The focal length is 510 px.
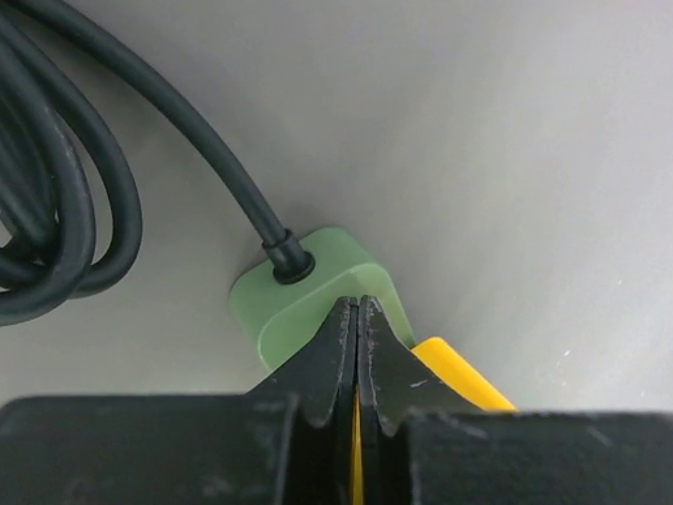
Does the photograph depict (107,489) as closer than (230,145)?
Yes

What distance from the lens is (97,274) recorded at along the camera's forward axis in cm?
11.9

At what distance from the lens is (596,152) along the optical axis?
0.209 m

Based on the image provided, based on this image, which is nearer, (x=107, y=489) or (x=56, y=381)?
(x=107, y=489)

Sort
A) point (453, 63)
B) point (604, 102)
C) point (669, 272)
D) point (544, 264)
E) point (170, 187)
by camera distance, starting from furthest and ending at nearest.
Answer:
point (669, 272) > point (544, 264) > point (604, 102) > point (453, 63) > point (170, 187)

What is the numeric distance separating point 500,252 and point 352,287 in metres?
0.087

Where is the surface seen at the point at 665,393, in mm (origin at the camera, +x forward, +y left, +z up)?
(333, -221, -95)

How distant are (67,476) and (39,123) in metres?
0.087

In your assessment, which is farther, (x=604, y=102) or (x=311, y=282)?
(x=604, y=102)

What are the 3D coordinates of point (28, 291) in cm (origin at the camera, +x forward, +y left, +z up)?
(10.3, 6.2, -0.8)

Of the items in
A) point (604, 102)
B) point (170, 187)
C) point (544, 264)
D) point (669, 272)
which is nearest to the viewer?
point (170, 187)

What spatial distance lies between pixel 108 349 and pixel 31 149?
0.241 feet

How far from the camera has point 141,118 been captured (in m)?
0.133

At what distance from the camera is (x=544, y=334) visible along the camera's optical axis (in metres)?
0.247

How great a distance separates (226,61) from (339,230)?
61 mm

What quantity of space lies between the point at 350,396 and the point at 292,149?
91mm

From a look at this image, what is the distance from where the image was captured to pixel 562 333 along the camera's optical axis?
253mm

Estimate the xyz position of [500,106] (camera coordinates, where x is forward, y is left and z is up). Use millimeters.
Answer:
(179, -59, 52)

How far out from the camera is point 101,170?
0.116 m

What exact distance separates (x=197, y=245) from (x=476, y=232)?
0.107 metres

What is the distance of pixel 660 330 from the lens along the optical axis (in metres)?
0.295

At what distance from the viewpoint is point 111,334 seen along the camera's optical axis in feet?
0.505

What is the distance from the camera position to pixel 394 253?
186 millimetres
